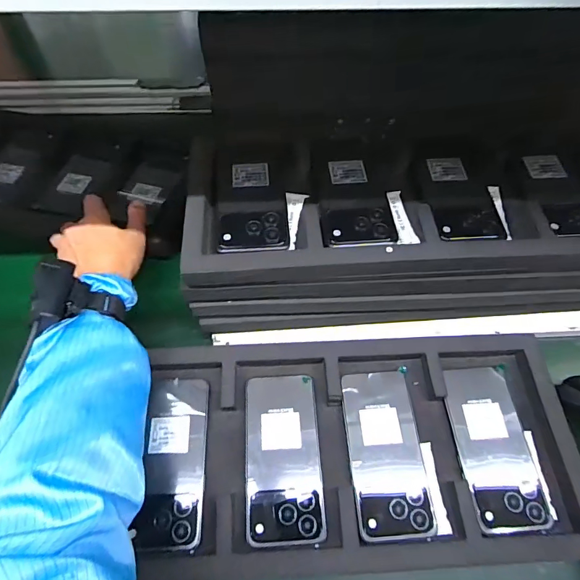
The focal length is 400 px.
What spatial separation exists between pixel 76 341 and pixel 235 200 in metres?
0.208

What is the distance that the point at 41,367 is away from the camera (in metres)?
0.335

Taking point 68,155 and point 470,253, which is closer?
point 470,253

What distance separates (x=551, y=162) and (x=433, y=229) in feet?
0.609

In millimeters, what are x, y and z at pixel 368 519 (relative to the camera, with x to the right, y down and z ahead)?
(74, 218, 375)

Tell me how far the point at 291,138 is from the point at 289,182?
6.0cm

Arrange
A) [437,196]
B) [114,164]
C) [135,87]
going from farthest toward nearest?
[135,87]
[114,164]
[437,196]

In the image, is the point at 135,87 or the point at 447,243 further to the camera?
the point at 135,87

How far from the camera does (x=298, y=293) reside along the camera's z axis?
41.7 centimetres

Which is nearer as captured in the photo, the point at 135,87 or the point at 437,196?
the point at 437,196

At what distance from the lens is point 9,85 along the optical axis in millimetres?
743

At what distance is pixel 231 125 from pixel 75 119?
34.9cm

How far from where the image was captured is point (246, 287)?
1.319ft

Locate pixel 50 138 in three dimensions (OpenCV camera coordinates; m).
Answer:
(-0.377, -0.239, 0.623)

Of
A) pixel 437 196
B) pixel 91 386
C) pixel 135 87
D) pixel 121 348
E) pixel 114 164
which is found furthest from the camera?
pixel 135 87

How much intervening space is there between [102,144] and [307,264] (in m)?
0.435

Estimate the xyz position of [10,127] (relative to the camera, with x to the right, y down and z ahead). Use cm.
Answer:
(-45.5, -26.4, 64.3)

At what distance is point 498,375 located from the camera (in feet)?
1.465

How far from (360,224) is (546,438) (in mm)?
292

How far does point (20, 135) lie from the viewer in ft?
2.071

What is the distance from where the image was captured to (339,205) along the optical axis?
1.381 feet

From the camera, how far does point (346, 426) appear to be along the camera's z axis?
0.420 meters

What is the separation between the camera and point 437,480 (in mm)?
399
